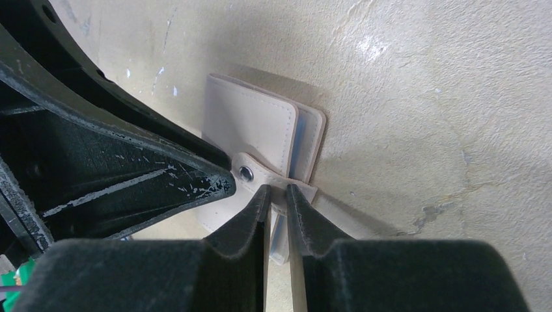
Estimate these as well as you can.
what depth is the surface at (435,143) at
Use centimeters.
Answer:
11.4
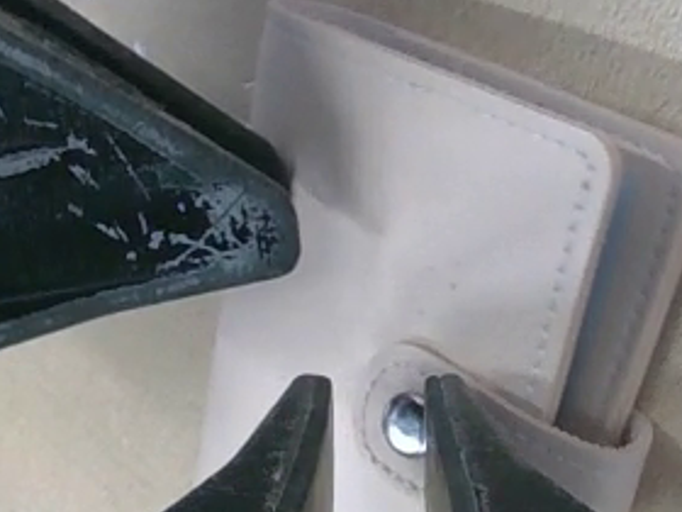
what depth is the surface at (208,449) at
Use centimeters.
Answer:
20.8
